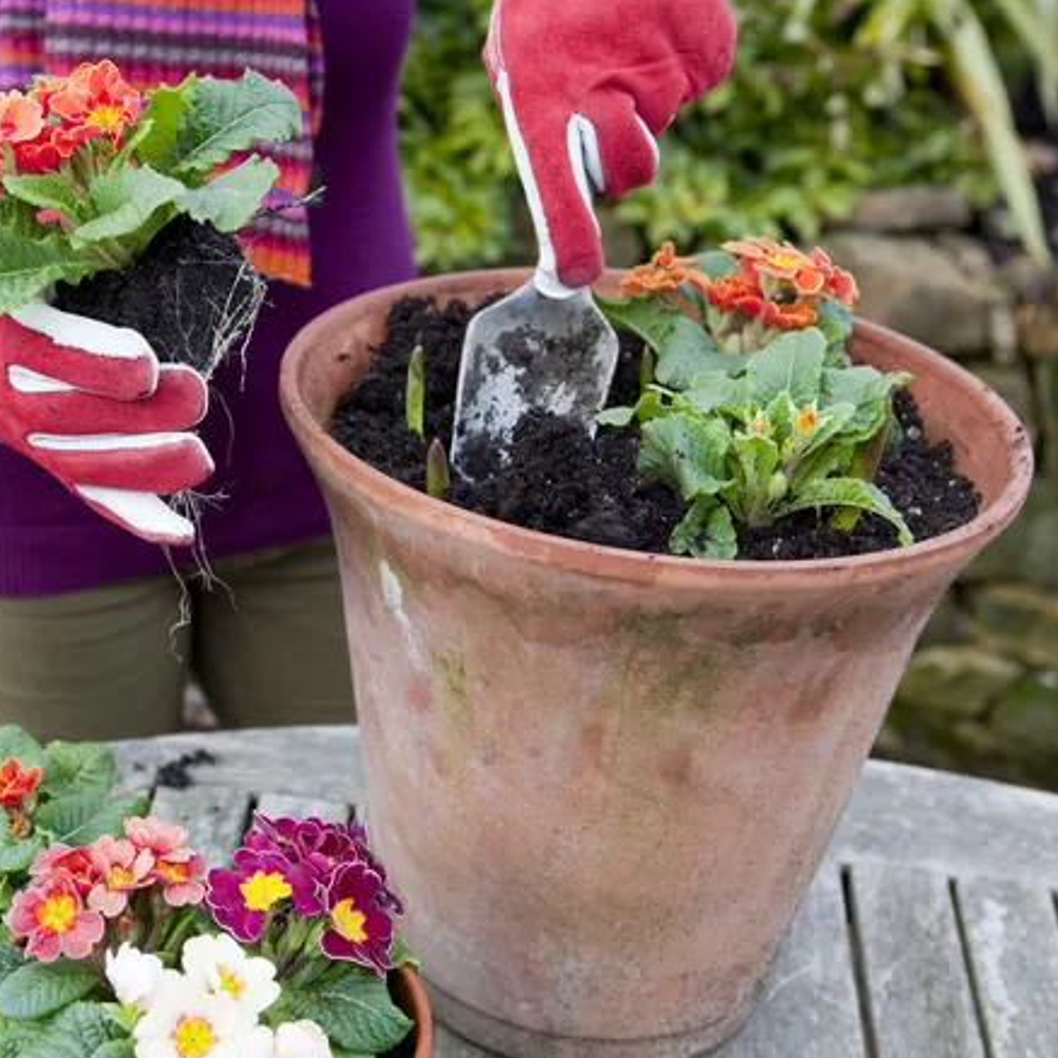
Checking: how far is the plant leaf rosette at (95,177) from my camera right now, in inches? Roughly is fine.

43

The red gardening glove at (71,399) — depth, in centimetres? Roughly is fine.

112

